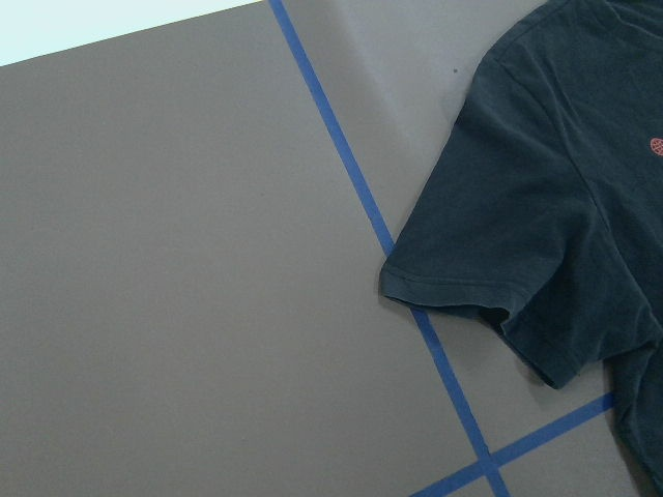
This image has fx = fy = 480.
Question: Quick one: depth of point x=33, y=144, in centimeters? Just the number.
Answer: 35.2

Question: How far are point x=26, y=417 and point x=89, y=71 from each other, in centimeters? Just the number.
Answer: 25.4

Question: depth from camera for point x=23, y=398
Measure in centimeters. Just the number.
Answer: 30.6

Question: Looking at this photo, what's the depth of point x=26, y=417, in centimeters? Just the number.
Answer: 30.3

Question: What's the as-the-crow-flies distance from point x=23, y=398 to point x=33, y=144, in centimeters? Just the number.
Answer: 18.0

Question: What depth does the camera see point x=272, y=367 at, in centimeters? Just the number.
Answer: 32.8

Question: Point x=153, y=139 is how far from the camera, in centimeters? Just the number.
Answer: 36.4

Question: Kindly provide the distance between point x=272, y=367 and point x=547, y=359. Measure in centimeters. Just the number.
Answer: 19.5

